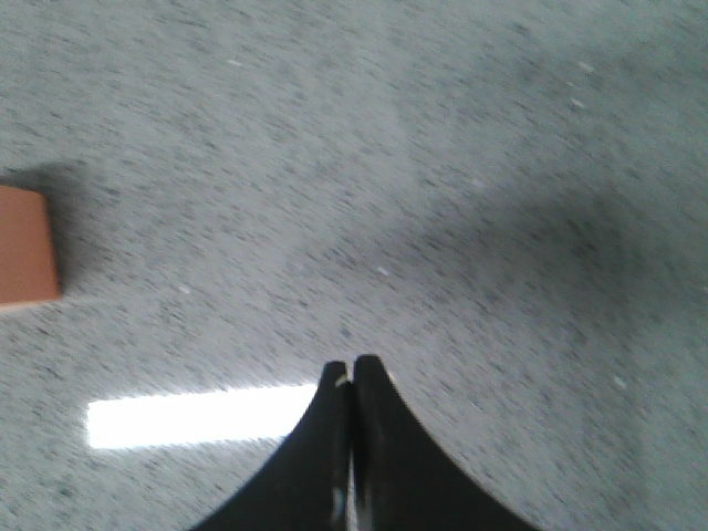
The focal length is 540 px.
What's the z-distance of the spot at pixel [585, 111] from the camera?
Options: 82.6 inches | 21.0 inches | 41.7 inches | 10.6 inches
10.6 inches
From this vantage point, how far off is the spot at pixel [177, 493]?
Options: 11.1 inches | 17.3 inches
11.1 inches
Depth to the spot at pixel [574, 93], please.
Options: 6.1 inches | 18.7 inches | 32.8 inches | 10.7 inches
10.7 inches
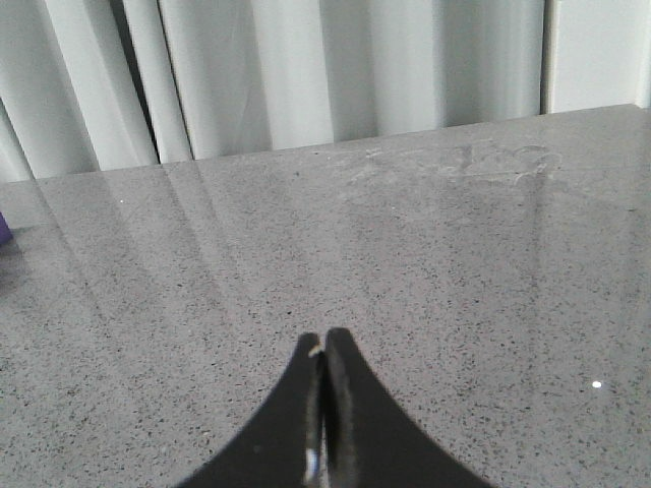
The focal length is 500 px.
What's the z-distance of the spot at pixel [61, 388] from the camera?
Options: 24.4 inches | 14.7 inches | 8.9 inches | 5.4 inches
14.7 inches
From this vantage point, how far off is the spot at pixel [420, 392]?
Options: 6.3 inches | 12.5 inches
12.5 inches
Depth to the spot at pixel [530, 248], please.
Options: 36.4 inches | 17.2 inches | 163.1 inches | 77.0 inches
17.2 inches
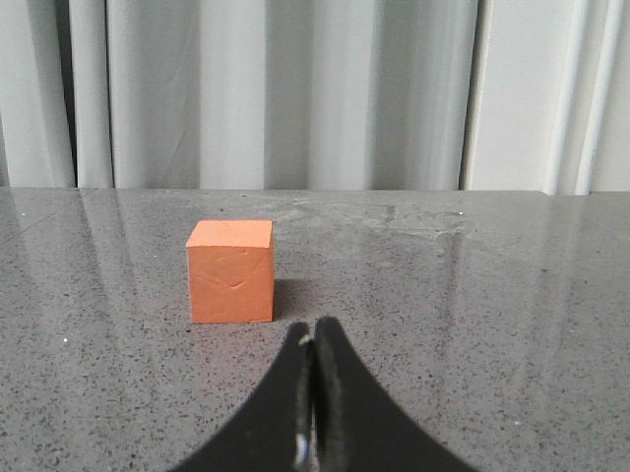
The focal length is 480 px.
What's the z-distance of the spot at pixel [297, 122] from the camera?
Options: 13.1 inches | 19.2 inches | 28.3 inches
28.3 inches
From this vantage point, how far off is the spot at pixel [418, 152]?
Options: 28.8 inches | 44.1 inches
28.8 inches
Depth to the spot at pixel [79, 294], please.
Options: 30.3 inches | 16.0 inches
16.0 inches
